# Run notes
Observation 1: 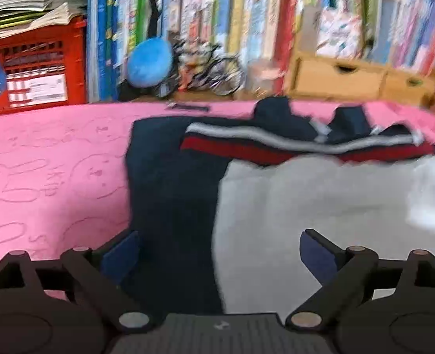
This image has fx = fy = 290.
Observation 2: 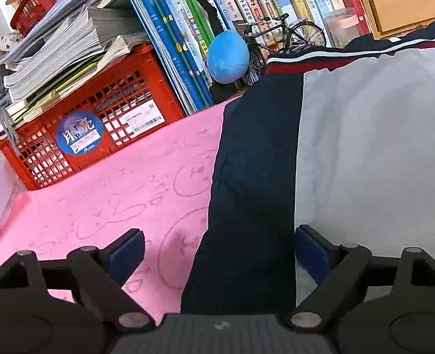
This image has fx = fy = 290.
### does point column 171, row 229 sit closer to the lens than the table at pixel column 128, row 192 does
yes

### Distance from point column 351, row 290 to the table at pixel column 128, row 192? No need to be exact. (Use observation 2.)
28 cm

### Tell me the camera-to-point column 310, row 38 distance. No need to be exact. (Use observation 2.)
41 cm

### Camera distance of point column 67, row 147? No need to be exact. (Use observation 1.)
30 cm

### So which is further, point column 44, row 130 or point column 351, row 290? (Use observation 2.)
point column 44, row 130

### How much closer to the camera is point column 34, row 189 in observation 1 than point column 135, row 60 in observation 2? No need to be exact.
16 cm

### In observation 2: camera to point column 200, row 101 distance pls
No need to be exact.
45 cm

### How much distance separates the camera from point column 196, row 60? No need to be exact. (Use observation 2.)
42 cm

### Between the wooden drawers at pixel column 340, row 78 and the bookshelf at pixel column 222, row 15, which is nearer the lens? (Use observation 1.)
the bookshelf

